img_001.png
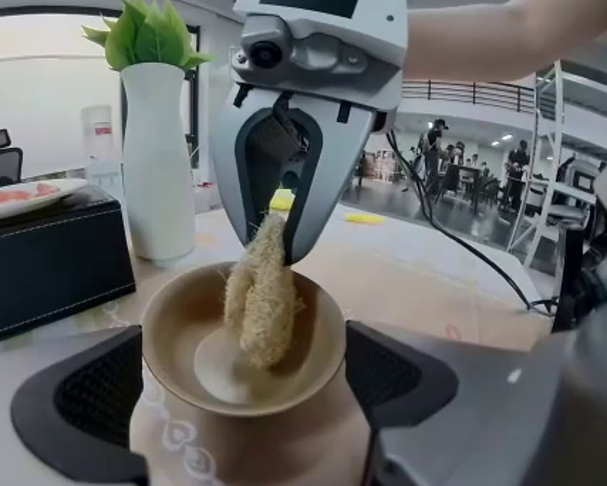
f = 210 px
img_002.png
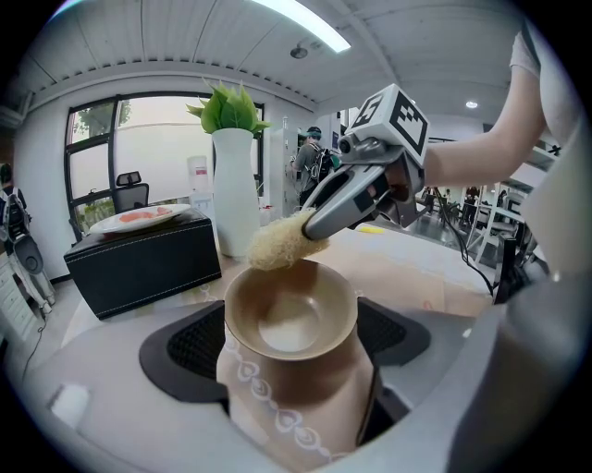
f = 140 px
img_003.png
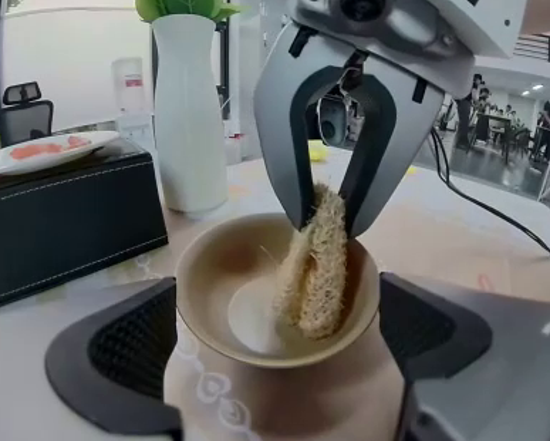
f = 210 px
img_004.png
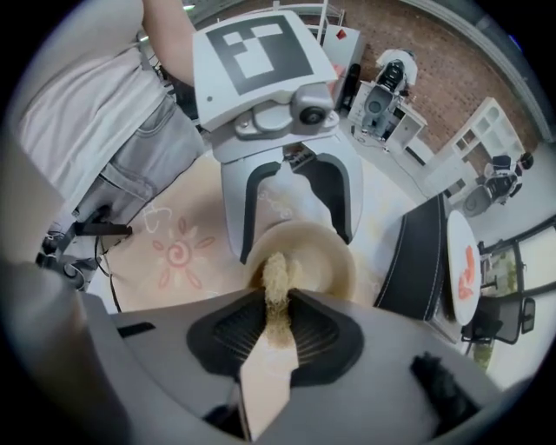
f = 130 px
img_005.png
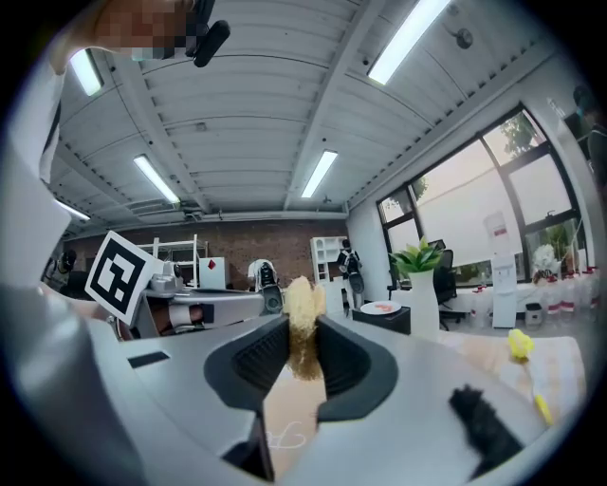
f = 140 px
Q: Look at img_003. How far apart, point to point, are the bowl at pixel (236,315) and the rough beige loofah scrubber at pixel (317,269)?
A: 2.6 inches
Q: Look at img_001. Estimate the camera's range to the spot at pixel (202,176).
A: 96.2 inches
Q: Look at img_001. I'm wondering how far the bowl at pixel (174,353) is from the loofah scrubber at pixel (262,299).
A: 2.7 inches
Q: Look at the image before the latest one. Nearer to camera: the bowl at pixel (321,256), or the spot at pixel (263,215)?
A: the bowl at pixel (321,256)
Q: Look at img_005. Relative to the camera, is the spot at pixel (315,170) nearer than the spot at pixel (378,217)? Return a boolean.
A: true
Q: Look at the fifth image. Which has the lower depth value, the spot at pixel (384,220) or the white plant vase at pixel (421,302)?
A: the white plant vase at pixel (421,302)
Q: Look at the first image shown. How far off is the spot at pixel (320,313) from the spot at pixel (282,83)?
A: 6.0 inches
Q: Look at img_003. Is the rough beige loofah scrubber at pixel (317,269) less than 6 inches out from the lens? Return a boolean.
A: true
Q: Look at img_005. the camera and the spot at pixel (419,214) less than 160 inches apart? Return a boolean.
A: true
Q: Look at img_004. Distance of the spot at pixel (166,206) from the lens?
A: 7.5 inches
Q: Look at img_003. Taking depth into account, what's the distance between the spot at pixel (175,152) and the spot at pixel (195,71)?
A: 3.8 inches
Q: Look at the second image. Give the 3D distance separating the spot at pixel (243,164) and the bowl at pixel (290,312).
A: 9.7 inches
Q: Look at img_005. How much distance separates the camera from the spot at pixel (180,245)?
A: 97.5 inches
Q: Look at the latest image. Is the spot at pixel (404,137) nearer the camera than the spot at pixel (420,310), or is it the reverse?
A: the spot at pixel (420,310)
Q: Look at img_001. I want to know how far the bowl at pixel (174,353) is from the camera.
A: 4.4 inches
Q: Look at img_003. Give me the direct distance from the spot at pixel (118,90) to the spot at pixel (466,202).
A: 87.0 inches
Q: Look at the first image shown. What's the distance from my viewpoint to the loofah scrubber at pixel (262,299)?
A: 4.9 inches
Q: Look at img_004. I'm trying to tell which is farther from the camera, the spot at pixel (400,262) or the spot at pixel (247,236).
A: the spot at pixel (400,262)
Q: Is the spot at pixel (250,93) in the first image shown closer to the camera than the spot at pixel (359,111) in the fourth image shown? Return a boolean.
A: true
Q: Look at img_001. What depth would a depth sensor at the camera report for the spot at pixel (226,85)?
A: 72.2 inches
